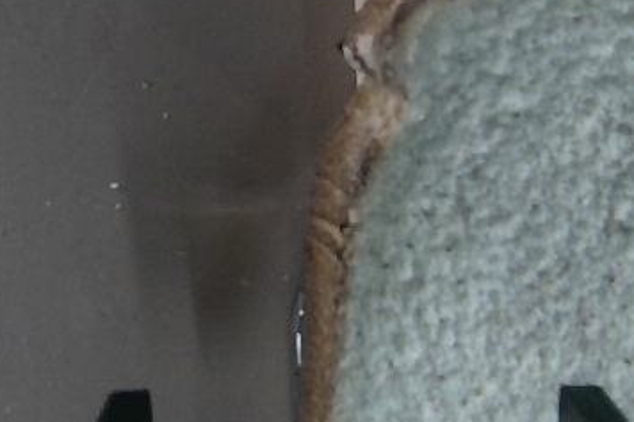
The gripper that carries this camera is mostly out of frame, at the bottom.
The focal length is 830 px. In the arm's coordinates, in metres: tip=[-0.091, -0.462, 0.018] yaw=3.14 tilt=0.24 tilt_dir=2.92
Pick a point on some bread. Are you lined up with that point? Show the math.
Bread: pixel (568, 187)
Going straight down, the gripper lands at: (351, 419)
Gap right in the image ≈ 0.043 m
Gap up in the image ≈ 0.044 m
Image right, in the arm's axes = (cos(yaw), sin(yaw)) = (cos(3.14), sin(3.14)) = (-1.000, 0.002)
Image up, in the arm's axes = (-sin(yaw), cos(yaw)) = (-0.002, -1.000)
Move = gap right · image right + gap up · image up = 0.043 · (-1.000, 0.002) + 0.044 · (-0.002, -1.000) = (-0.043, -0.044) m
Goal = tip + move = (-0.091, -0.462) + (-0.043, -0.044) = (-0.134, -0.506) m
Distance to move = √((-0.043)² + (-0.044)²) = 0.062 m
Lined up (within 0.02 m)? 0.062 ≥ 0.02, so no
